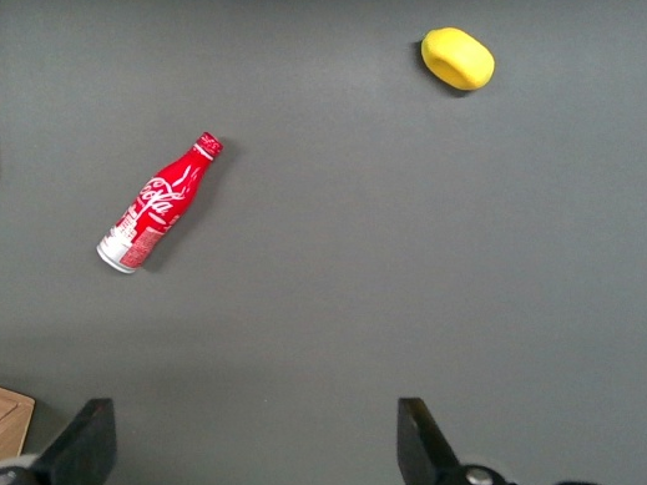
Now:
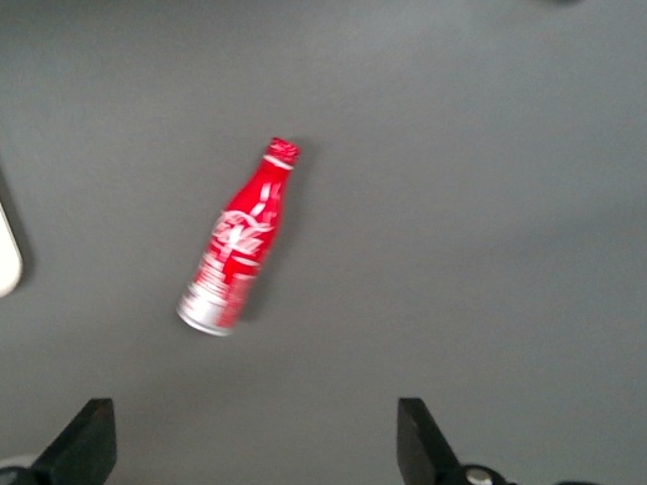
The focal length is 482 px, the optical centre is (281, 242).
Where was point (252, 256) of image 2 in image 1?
[161, 215]
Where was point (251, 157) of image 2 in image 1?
[185, 143]
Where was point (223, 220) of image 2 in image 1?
[150, 183]
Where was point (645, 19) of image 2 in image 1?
[506, 124]
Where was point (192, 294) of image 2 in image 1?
[111, 235]
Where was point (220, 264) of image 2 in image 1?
[136, 215]
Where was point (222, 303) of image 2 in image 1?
[130, 246]
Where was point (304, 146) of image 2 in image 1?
[227, 145]
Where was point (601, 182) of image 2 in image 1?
[451, 238]
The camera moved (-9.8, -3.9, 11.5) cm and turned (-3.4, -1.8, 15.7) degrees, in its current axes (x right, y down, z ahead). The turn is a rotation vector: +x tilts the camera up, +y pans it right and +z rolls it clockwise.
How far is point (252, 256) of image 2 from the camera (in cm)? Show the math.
Match in image 1: (161, 215)
Lens distortion: small
Without the rotation = (161, 215) rotated by (3.4, 1.8, -15.7) degrees = (170, 218)
Disparity in x = 170 − 252 = -82 px
Pixels from centre = 170 − 281 = -111 px
Depth = (focal length × move right − pixels from centre × move ahead) / disparity = (482 × (-9.8) − (-111) × 11.5) / (-82) = (-4723.6 − (-1276.5)) / (-82) = -3447.1 / (-82) = 42.0 cm
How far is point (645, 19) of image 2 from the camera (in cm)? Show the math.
Match in image 1: (506, 124)
Lens distortion: small
Without the rotation = (506, 124) rotated by (3.4, 1.8, -15.7) degrees = (483, 31)
Disparity in x = 483 − 645 = -162 px
Pixels from centre = 483 − 281 = 202 px
Depth = (focal length × move right − pixels from centre × move ahead) / disparity = (482 × (-9.8) − 202 × 11.5) / (-162) = (-4723.6 − 2323) / (-162) = -7046.6 / (-162) = 43.5 cm
